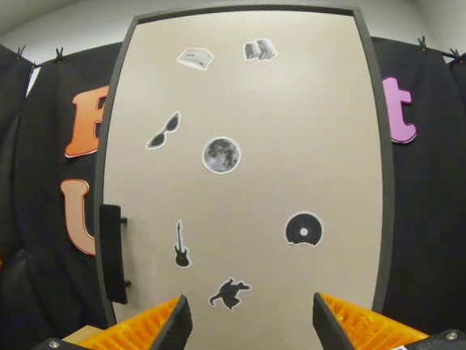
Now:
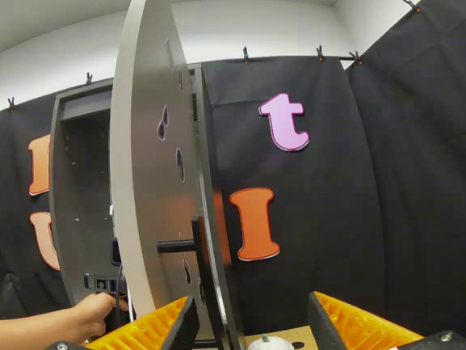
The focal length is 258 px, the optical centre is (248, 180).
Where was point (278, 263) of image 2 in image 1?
hidden
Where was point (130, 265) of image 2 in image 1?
moved
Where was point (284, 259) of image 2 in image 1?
hidden
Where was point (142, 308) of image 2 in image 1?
moved
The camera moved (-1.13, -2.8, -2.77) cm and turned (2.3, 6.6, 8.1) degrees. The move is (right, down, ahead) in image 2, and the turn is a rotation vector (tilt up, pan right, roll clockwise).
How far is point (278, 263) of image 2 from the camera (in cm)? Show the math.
Match in image 1: hidden, so can't triangulate
Estimated depth ~ 85.4 cm
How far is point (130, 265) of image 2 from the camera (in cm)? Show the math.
Match in image 1: it moved, so can't triangulate
Estimated depth ~ 13.5 cm
